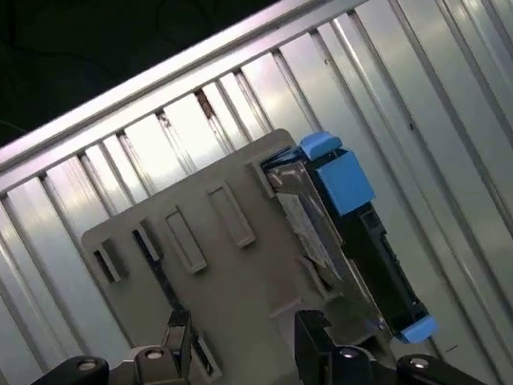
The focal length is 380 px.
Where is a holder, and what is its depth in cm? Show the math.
Position in the image: (203, 262)
Edges: (184, 178), (280, 384)
Size in the image = √((280 − 184)² + (384 − 178)²) = 227 px
Physical size ≈ 20.2 cm
Distance = focal length × physical size / size in the image = 380 × 20.2 / 227 = 33.8 cm
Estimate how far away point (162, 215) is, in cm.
32.1
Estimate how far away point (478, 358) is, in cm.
34.6
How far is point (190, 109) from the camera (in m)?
0.342
